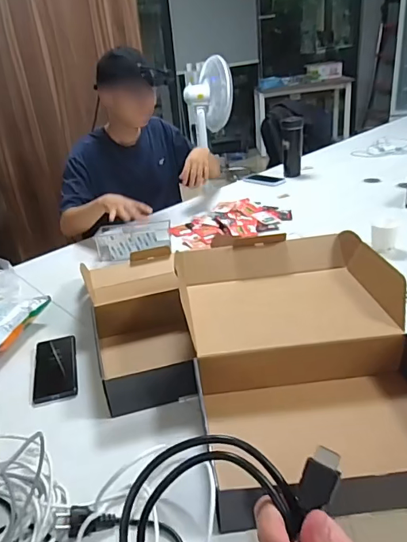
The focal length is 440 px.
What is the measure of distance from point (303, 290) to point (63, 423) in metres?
0.488

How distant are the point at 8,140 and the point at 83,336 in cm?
136.1

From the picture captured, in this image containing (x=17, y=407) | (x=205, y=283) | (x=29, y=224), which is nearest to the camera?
(x=17, y=407)

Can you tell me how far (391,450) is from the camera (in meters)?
0.615

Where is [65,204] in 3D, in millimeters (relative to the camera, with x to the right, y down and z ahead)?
(-464, -222, 1457)

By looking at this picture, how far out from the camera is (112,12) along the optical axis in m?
2.034

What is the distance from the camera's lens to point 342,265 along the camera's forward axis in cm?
91.1

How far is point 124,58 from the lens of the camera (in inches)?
55.17

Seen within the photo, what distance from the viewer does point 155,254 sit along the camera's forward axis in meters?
1.162

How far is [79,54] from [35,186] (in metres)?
0.624

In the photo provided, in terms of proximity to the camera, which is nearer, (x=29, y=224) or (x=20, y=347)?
(x=20, y=347)

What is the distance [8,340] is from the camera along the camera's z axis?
0.867m

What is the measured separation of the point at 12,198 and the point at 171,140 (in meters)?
0.797

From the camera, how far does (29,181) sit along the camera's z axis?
199.5cm

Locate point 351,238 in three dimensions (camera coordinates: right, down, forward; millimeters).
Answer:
(290, -64, 898)

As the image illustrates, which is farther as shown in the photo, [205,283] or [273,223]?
[273,223]

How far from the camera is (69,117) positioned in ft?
6.710

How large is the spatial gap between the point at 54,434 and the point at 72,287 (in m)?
0.493

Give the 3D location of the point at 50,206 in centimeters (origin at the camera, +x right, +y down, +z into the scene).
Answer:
(-73.5, -30.7, 207.7)

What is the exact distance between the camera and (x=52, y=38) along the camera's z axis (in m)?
1.894

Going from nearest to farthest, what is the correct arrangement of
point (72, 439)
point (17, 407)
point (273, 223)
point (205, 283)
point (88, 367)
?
point (72, 439), point (17, 407), point (88, 367), point (205, 283), point (273, 223)

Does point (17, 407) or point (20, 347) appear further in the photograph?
point (20, 347)

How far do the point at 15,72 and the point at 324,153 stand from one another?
1390mm
